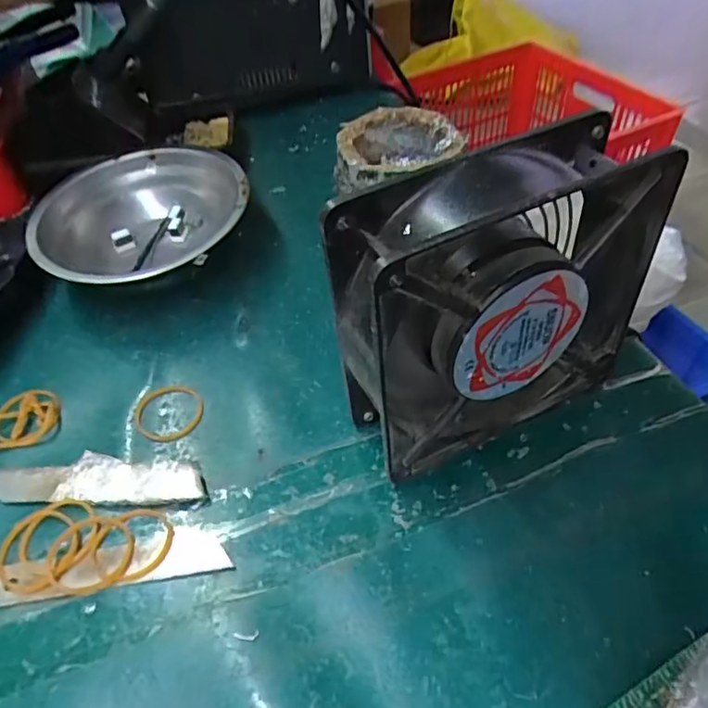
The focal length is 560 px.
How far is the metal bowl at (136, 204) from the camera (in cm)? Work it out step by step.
Edge pixels: (28, 254), (248, 180)
Physical size ≈ 14.3 cm
Size in the image = √((248 - 28)² + (254 - 180)²) = 232 px
Depth = focal length · physical size / size in the image = 560 · 14.3 / 232 = 34.5 cm
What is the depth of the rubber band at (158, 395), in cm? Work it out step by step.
Edge pixels: (133, 413), (203, 413)
Physical size ≈ 3.5 cm
Size in the image = 203 - 133 = 70 px
Depth = focal length · physical size / size in the image = 560 · 3.5 / 70 = 28.0 cm
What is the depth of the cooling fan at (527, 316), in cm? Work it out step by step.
Edge pixels: (331, 286), (688, 160)
Physical size ≈ 15.1 cm
Size in the image = √((688 - 331)² + (286 - 160)²) = 379 px
Depth = focal length · physical size / size in the image = 560 · 15.1 / 379 = 22.3 cm
